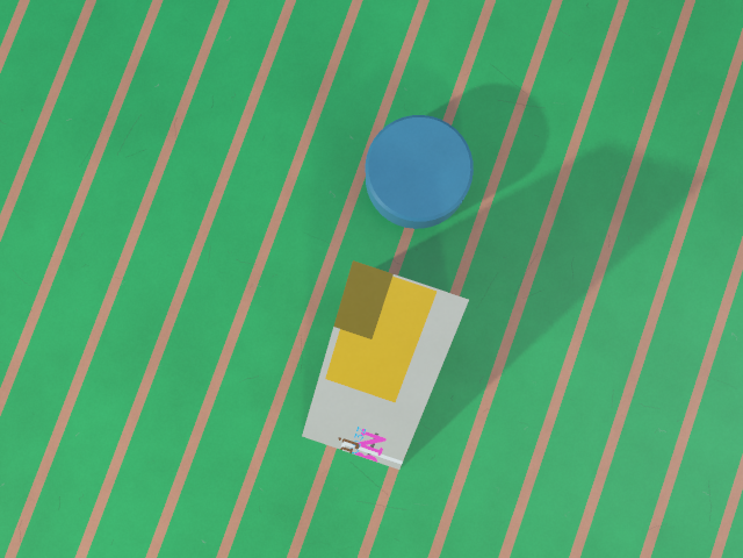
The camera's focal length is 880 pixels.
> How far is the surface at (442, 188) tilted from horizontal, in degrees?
0
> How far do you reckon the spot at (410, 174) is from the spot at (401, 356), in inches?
3.2
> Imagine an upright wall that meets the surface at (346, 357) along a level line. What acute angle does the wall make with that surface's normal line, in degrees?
43
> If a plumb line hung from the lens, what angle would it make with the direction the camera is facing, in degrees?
5
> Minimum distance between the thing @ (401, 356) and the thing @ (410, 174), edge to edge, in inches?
1.1
